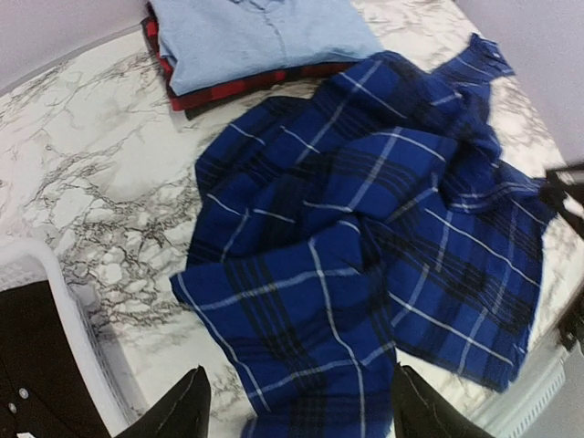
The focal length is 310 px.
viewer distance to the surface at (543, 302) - 38.3 cm
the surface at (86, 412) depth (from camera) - 21.7 cm
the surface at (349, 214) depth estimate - 25.9 cm
